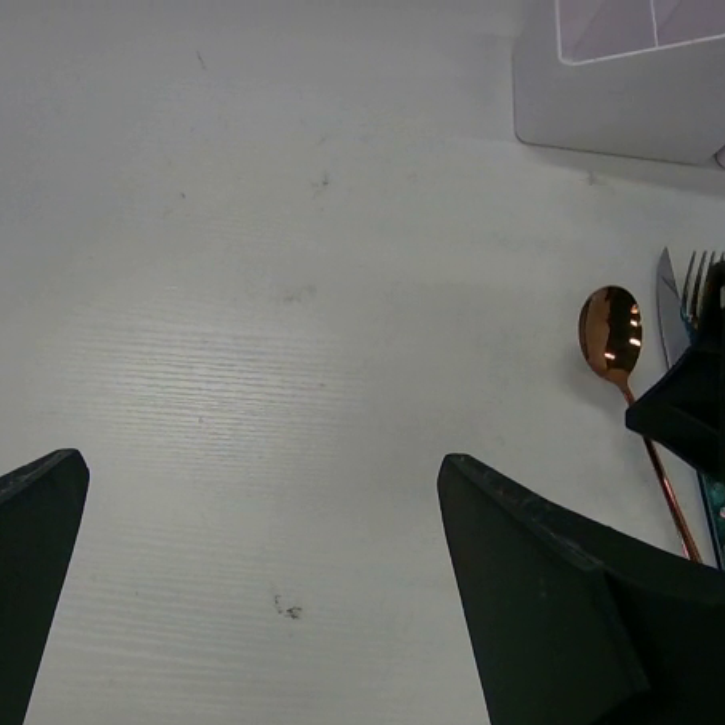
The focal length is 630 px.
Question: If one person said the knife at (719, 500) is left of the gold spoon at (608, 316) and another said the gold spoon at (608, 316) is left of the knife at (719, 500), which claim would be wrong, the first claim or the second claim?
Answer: the first claim

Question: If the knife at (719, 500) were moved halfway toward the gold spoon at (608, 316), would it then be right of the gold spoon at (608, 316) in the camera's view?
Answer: yes

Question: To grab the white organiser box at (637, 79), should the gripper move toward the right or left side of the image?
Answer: right

